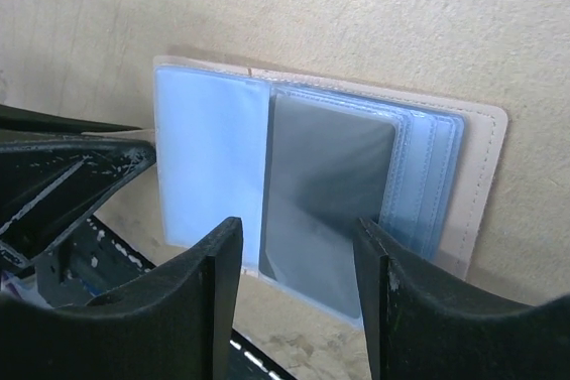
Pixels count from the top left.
The grey card at pixel [327, 183] appears at a camera distance of 15.9 centimeters.
Relative to my fingers, the grey card at pixel [327, 183] is on my right.
